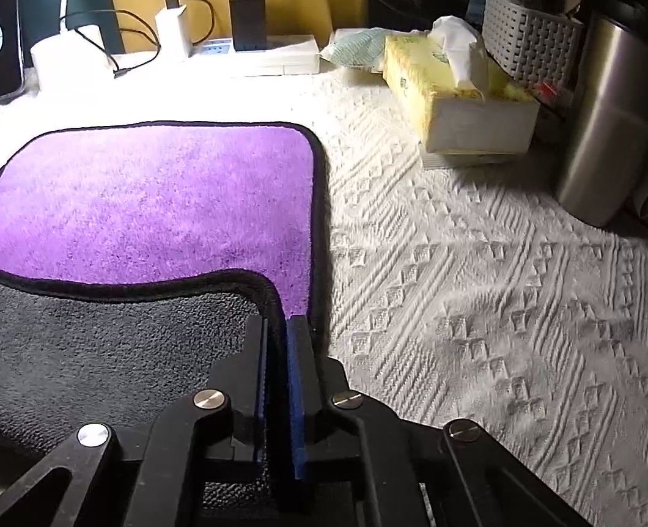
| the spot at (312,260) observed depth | 21.5 centimeters |
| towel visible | yes |
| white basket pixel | (533,38) |
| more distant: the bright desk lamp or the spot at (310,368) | bright desk lamp not found |
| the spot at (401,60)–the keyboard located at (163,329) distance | not in view |
